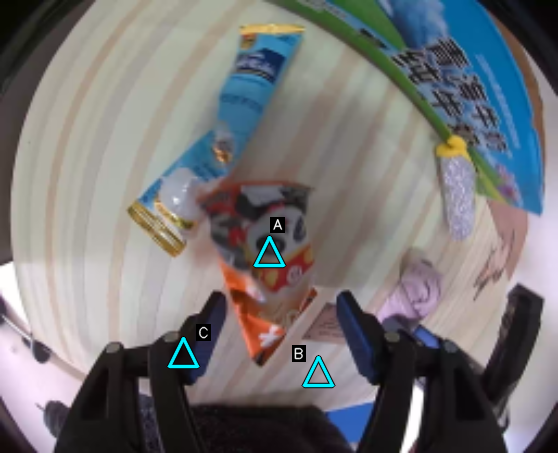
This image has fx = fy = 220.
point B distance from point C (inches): 6.9
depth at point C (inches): 2.5
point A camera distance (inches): 4.0
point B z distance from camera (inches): 7.5
